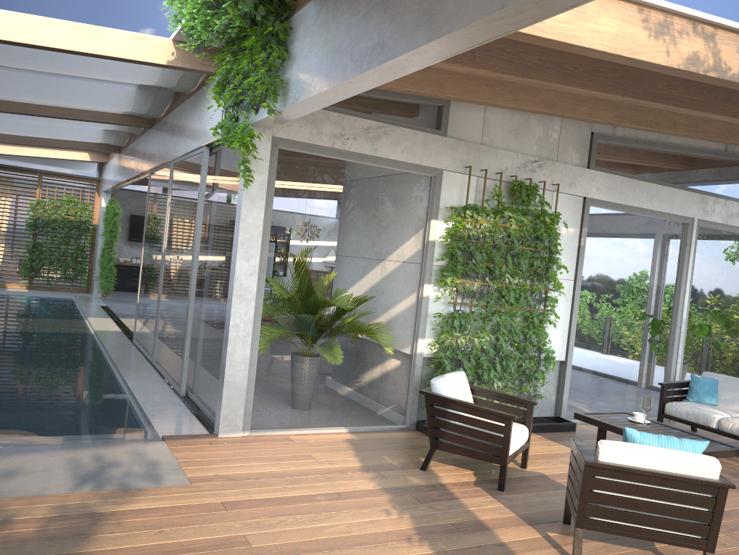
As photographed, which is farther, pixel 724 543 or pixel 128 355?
pixel 128 355

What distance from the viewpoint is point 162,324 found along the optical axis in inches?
324

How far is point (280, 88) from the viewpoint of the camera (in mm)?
4866

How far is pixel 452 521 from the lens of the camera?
4.26 m

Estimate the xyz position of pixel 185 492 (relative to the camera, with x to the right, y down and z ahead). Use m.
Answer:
(-1.22, 1.43, 4.27)

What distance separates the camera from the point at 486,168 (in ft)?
22.0

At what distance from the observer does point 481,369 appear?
675 cm

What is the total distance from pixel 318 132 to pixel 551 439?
12.9ft

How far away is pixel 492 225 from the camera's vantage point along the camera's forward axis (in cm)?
662

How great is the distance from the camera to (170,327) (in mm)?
7814

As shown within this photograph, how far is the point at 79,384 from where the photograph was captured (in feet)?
24.0

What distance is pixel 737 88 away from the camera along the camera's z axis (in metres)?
5.17

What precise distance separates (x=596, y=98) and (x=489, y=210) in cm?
164

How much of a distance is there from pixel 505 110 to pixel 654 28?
7.69 feet

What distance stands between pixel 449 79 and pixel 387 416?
329 centimetres

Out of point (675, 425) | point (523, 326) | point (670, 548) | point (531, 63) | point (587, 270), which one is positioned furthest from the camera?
point (675, 425)

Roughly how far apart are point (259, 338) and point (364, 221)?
1.49 meters

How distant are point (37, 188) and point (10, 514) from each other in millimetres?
15100

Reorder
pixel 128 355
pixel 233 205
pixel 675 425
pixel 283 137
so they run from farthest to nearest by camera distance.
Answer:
pixel 128 355, pixel 675 425, pixel 233 205, pixel 283 137

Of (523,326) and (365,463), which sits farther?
(523,326)

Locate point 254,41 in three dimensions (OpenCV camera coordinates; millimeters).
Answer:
(-862, -1773, 4837)

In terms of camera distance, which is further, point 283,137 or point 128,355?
point 128,355

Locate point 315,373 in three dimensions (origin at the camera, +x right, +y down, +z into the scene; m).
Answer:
(-0.51, 0.90, 6.02)
